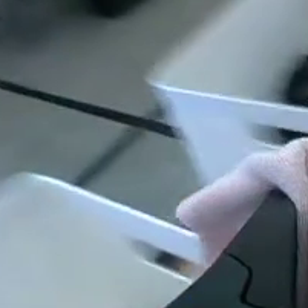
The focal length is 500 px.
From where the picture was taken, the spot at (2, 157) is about 2.571 m away.
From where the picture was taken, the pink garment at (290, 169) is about 0.101 m away.
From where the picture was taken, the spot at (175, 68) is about 0.510 m away.
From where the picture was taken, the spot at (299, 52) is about 0.665 m away.
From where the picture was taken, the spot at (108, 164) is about 2.247 m away.
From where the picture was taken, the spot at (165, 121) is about 2.351 m away.
